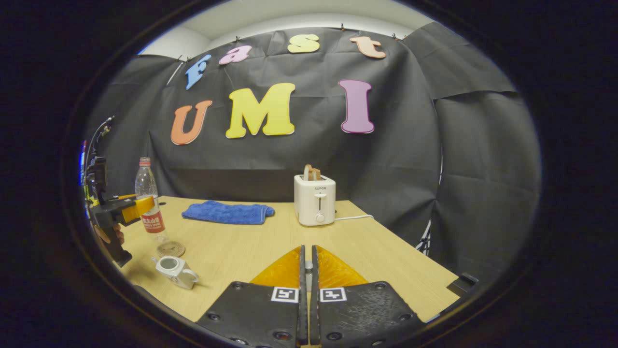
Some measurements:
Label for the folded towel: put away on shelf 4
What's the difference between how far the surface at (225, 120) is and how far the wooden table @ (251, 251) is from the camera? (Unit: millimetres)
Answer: 334 mm
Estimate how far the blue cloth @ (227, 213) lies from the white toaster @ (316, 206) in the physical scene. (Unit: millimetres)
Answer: 358 mm
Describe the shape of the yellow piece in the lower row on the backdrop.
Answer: It is shaped like a capital letter M.
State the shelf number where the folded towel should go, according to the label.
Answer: The folded towel should go on shelf 4.
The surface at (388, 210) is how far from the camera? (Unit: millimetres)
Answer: 693 mm
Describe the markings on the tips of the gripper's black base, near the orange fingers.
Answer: black and white square tag patterns
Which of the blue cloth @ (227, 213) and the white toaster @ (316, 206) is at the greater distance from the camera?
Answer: the blue cloth
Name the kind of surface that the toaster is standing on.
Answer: a light wooden table
